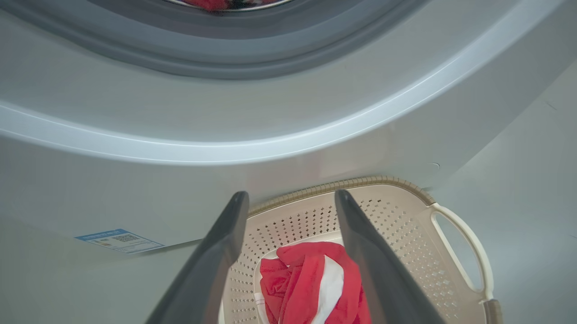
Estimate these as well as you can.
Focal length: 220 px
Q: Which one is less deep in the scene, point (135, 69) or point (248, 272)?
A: Point (135, 69).
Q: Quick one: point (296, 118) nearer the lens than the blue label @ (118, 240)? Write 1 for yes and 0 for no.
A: 1
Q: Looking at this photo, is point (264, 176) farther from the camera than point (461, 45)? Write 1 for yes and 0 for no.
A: 1
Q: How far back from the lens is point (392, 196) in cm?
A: 27.6 cm.
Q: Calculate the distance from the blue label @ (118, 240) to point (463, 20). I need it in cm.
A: 43.2 cm.
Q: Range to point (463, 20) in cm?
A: 14.6 cm.
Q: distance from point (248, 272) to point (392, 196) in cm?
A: 22.2 cm.
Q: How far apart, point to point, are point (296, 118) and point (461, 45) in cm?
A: 13.7 cm.
